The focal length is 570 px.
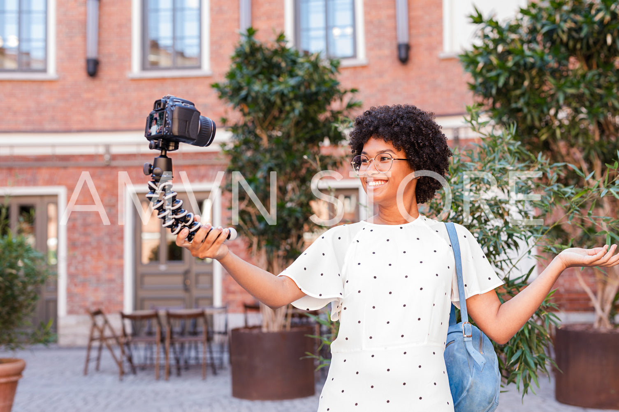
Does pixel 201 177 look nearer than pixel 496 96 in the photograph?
No

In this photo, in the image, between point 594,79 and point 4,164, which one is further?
point 4,164

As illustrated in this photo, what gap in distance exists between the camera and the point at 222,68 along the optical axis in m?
10.3

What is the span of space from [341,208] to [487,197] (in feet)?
23.3

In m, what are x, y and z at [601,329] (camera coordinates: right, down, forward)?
(2.83, 1.20, 5.49)

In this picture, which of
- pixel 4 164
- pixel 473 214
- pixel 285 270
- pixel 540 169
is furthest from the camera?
pixel 4 164

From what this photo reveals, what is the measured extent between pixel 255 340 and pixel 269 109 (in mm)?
2407

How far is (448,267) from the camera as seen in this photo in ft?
5.57

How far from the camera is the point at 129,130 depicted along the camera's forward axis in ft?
33.5

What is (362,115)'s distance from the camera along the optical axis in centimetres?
193

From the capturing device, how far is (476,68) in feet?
18.5

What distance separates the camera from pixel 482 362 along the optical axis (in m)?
1.68

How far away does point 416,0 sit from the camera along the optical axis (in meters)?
10.1

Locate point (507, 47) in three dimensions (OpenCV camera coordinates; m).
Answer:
(1.92, -1.53, 5.48)

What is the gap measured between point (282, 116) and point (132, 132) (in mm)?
5088

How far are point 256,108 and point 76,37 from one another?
6344mm

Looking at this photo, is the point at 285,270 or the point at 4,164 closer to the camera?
the point at 285,270

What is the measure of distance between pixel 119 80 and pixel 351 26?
14.5 feet

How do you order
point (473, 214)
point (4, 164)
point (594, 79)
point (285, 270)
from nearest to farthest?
point (285, 270) < point (473, 214) < point (594, 79) < point (4, 164)

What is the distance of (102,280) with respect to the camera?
33.0ft

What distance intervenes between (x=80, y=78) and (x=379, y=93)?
5.50m

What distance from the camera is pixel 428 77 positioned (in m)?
9.98

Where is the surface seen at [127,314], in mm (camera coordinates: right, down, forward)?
(-2315, 1385, 7184)
